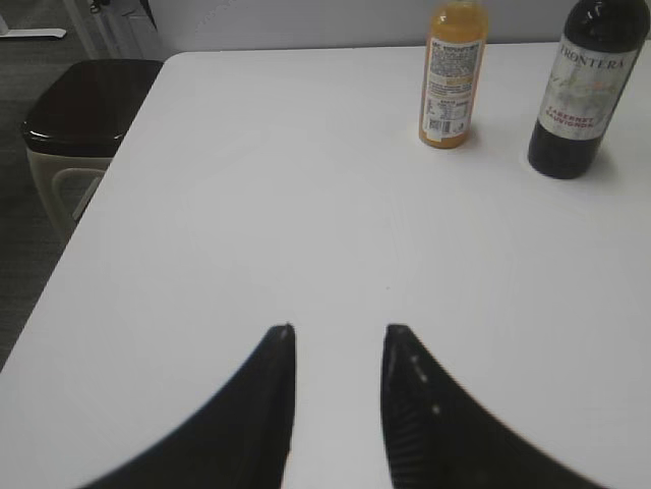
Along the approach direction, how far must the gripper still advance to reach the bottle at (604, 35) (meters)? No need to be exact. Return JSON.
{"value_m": 0.27}
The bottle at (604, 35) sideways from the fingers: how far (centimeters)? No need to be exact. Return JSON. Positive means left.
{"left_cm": -19}
